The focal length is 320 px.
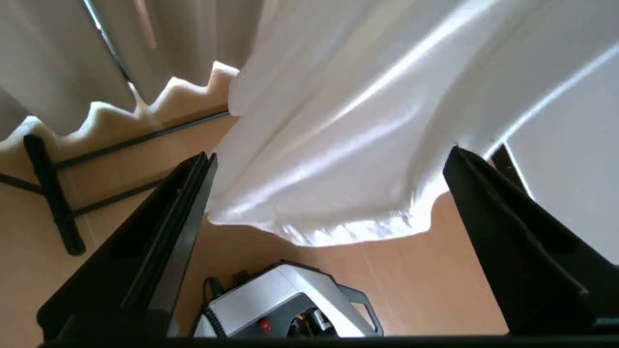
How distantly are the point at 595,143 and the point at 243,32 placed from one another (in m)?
1.331

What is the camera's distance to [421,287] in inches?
51.22

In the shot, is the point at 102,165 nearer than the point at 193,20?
No

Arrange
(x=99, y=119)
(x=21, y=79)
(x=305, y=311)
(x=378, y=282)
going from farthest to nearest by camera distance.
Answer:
1. (x=378, y=282)
2. (x=99, y=119)
3. (x=305, y=311)
4. (x=21, y=79)

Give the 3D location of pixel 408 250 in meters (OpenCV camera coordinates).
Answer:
(0.426, 0.321, 1.318)

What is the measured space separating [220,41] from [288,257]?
79.3cm

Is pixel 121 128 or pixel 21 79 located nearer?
pixel 21 79

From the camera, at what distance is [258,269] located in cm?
112.4

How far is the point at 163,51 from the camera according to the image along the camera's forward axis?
3.124 feet

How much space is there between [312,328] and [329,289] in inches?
6.63

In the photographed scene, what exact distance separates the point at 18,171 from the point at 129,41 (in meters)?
0.599

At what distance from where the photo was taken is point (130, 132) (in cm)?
108.6

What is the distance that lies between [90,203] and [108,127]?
0.860 feet

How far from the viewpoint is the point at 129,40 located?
73.9 cm

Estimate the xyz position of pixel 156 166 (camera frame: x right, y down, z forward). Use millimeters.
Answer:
(-516, -25, 1088)

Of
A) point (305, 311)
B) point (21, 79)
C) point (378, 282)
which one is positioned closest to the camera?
point (21, 79)

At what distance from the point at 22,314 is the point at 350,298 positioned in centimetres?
95.4

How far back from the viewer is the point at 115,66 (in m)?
0.805

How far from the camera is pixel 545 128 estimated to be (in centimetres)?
130.2

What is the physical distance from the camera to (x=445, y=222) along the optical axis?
1401 millimetres

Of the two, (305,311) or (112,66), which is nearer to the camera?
(112,66)

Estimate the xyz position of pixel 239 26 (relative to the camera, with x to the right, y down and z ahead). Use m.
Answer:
(-0.205, -0.452, 0.969)

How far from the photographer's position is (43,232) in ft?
3.149
